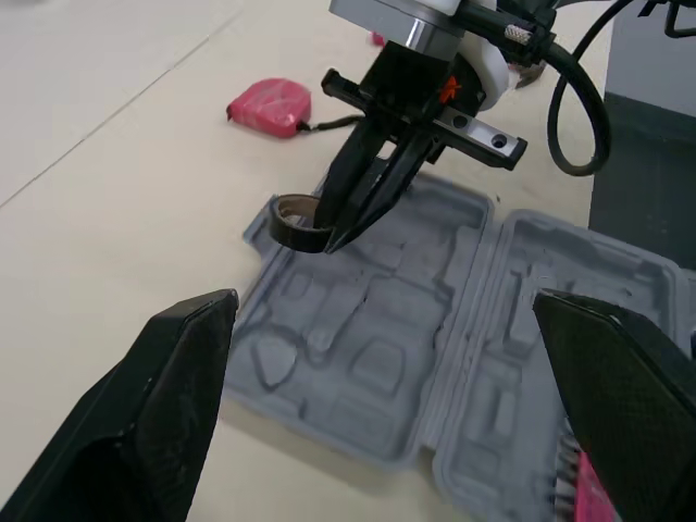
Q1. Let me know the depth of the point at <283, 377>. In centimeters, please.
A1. 23.0 centimeters

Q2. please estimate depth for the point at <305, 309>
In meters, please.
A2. 0.254 meters

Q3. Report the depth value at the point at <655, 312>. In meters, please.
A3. 0.271 meters

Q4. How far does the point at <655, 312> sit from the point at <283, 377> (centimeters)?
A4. 23.6 centimeters

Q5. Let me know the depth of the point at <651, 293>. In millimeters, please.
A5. 280 millimeters

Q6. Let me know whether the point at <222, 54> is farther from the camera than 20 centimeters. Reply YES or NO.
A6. YES

